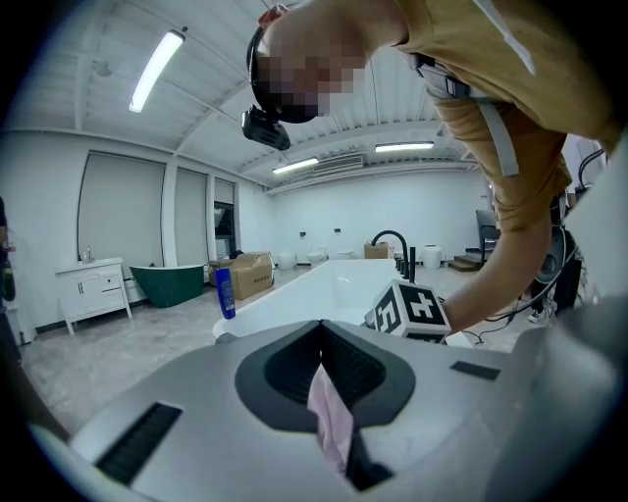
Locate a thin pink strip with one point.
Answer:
(333, 423)

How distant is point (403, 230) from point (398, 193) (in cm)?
101.9

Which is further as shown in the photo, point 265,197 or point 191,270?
point 265,197

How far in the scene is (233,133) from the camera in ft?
6.82

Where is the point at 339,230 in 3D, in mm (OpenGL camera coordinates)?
(627, 538, -4260)

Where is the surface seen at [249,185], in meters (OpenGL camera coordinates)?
(-2.000, 1.883, -3.967)

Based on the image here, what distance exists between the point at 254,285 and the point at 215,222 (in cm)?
223.0

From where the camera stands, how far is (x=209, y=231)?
2927 mm

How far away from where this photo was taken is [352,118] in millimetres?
2037

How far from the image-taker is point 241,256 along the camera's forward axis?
262.1 centimetres

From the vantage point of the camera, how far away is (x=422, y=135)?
2197 mm

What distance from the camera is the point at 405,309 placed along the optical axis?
13.6cm

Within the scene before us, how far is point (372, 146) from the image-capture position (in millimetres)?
2886

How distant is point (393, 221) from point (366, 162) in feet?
5.84

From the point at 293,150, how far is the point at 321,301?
119.00 inches

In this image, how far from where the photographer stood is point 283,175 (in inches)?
163.61

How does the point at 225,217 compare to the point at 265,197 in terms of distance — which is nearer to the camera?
the point at 225,217

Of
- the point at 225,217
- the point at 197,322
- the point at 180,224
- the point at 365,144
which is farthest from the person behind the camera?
the point at 225,217
